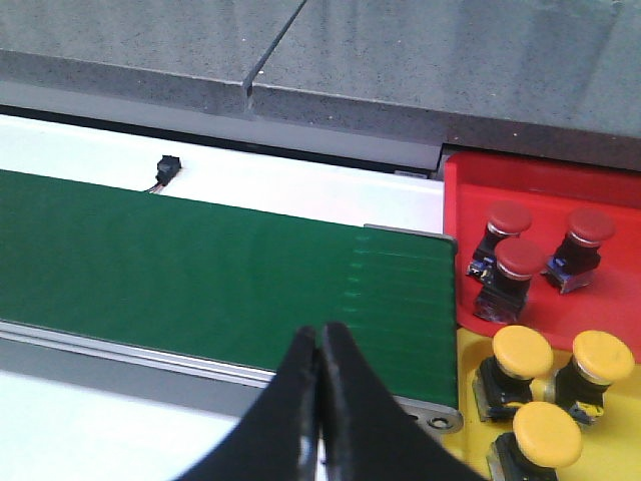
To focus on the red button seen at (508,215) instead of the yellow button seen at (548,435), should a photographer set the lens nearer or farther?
Farther
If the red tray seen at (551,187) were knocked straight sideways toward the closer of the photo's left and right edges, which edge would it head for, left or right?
Right
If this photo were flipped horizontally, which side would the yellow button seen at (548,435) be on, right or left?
Left
